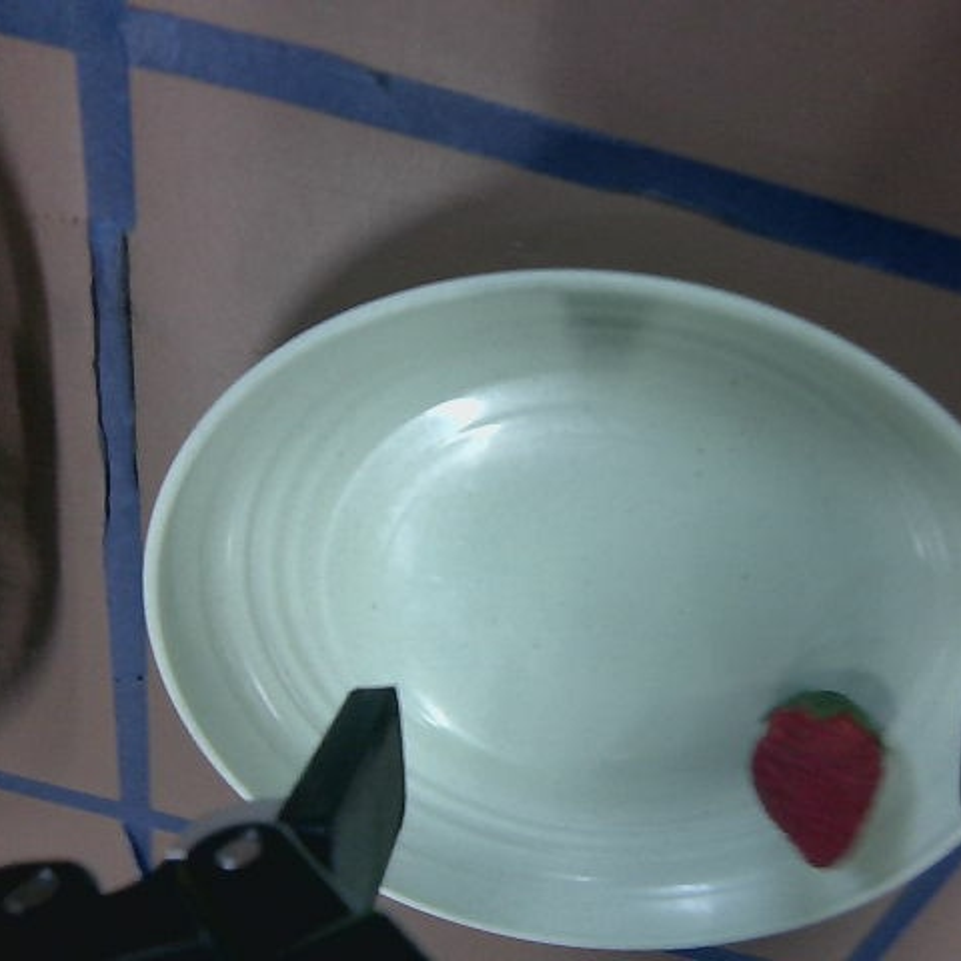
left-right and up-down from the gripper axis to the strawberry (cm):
4 right; 4 down
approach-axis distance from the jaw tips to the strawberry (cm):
6
